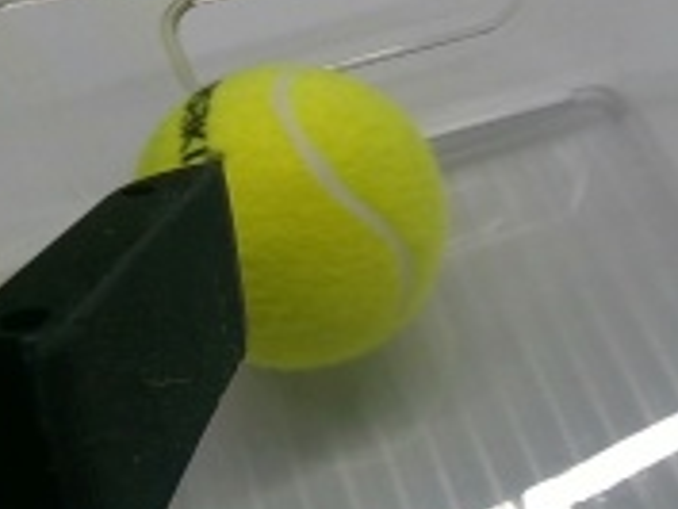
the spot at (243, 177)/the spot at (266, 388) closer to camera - the spot at (243, 177)
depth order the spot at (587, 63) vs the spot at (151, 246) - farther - the spot at (587, 63)
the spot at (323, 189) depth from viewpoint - 16.5 centimeters
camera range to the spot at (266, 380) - 20.8 centimeters
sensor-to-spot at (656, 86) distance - 24.4 centimeters
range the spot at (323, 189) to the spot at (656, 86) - 13.3 centimeters
